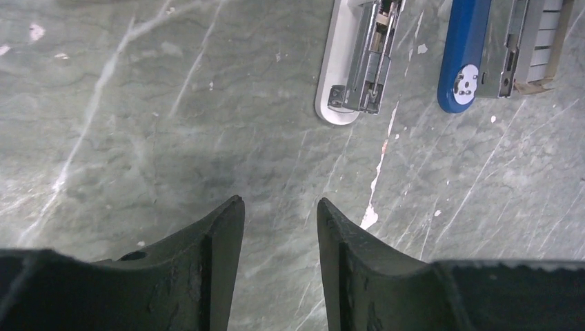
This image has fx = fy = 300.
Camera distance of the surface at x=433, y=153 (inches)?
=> 9.3 inches
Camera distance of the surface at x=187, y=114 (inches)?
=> 5.7 inches
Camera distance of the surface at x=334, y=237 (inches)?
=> 3.7 inches
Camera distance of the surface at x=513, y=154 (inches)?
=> 11.4 inches
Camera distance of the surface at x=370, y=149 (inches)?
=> 8.1 inches
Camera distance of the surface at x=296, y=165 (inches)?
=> 7.2 inches
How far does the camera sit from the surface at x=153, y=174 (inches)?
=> 5.8 inches
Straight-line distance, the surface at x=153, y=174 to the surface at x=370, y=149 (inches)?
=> 5.4 inches
